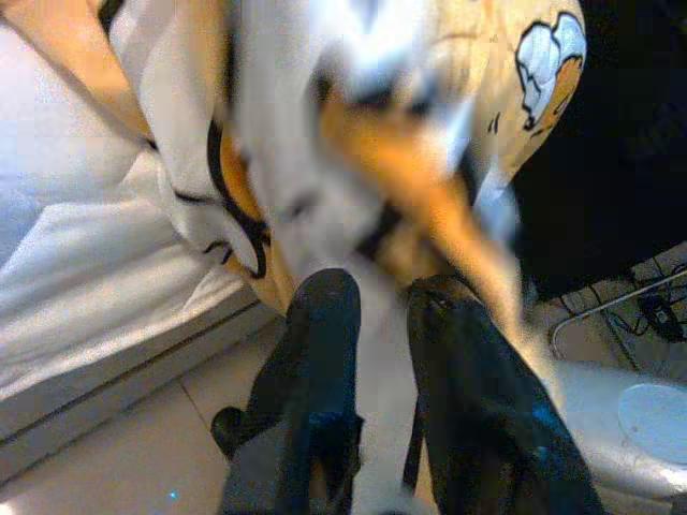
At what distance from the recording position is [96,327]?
0.254 metres

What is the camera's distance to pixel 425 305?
8.9 cm

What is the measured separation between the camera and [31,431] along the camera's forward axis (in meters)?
0.396

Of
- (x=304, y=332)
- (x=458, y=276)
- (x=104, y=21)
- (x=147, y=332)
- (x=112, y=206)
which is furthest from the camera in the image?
(x=147, y=332)

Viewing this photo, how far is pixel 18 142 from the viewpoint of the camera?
0.612 ft

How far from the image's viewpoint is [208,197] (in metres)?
0.226

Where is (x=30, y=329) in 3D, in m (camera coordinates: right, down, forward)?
(-0.163, 0.037, 0.223)

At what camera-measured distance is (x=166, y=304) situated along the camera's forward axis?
0.931ft

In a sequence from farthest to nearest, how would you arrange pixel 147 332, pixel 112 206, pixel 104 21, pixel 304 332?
pixel 147 332 > pixel 112 206 > pixel 104 21 > pixel 304 332

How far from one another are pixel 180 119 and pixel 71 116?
0.049 metres

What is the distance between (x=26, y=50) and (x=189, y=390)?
0.631m

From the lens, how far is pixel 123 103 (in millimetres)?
199

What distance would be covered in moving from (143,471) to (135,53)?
656 mm

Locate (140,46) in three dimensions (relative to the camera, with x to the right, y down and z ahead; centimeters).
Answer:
(-8.8, -9.0, 18.3)

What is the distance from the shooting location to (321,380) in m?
0.065

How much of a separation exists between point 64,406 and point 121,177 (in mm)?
296

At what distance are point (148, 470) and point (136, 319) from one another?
0.502 meters

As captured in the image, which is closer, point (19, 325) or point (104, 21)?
point (104, 21)

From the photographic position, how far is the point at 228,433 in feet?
2.315

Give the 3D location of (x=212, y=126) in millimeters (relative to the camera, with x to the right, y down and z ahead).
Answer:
(-62, -60, 197)

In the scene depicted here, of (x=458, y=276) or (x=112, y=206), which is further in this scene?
(x=112, y=206)
